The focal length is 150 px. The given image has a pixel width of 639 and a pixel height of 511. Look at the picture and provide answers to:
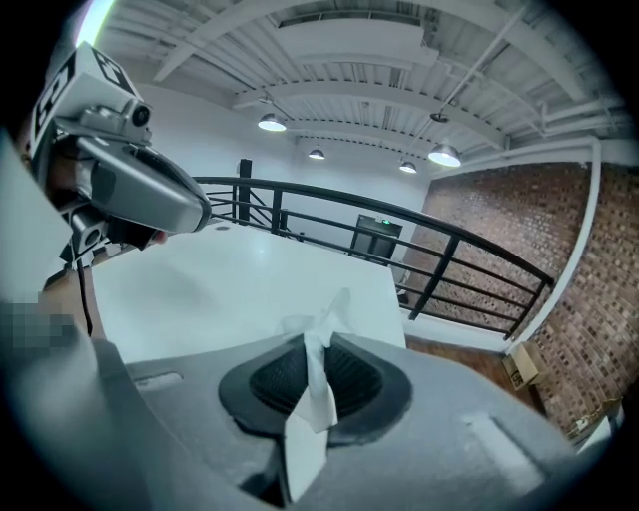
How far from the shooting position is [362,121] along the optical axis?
3185 mm

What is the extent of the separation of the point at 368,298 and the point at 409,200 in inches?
265.62

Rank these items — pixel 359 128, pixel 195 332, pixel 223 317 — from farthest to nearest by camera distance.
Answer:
pixel 359 128 → pixel 223 317 → pixel 195 332

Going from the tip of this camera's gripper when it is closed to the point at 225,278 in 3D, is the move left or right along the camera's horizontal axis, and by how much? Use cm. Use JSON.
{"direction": "left", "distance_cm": 21.9}

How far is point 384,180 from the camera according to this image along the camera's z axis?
214.90 inches

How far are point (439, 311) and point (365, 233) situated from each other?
3222 millimetres

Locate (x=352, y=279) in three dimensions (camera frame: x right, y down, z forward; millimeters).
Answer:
(90, 67, 417)

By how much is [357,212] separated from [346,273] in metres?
6.177

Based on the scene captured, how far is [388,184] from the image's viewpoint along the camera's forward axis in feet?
18.004

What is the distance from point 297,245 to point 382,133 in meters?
4.767

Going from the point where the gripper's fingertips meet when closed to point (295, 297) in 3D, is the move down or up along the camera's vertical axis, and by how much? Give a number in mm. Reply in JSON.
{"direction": "down", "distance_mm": 37}

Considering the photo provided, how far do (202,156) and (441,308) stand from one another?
6.310 metres

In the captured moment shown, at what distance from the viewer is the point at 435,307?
9.765 feet

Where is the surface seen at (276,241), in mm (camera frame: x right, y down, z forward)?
(-171, -58, 563)

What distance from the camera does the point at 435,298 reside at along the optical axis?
1.057 metres

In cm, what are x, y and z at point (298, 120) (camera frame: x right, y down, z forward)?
(-71.2, -425.5, 377.3)

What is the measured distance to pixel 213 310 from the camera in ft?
0.780

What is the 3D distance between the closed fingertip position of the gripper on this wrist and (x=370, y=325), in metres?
0.222

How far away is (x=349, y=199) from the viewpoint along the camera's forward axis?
1014mm

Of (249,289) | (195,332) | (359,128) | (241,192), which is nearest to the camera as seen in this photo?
(195,332)

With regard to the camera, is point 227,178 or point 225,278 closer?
point 225,278

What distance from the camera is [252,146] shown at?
11.955ft

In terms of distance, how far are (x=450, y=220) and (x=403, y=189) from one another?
8.953 ft

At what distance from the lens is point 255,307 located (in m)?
0.272

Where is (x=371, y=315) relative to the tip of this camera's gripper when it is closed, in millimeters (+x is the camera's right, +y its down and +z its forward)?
(117, 76, 198)

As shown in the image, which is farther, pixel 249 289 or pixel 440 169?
pixel 440 169

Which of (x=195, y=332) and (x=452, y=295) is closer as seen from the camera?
(x=195, y=332)
